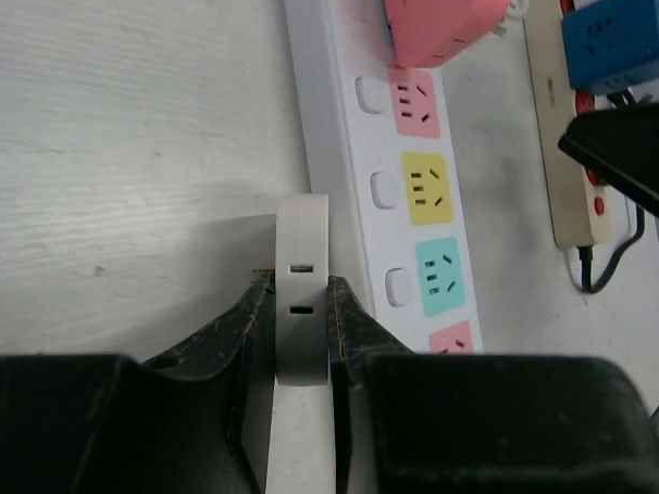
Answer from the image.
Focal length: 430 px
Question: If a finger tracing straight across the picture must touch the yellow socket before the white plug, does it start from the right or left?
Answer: right

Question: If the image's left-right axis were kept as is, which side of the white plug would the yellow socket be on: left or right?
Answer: right

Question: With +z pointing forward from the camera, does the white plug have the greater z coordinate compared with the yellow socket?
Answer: no

